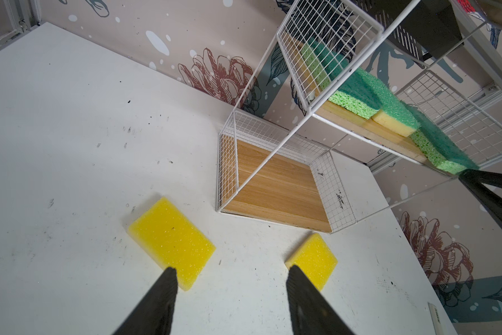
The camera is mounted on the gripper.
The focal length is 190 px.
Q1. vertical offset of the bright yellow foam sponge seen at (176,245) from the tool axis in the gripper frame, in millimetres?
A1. 133 down

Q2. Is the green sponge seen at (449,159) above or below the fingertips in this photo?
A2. above

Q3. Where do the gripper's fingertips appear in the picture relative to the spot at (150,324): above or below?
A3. above

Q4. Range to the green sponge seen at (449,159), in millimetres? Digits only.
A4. 244

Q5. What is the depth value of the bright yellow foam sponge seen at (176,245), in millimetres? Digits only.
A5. 276

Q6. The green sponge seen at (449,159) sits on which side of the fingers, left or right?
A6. right

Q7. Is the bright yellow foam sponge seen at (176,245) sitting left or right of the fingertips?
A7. left

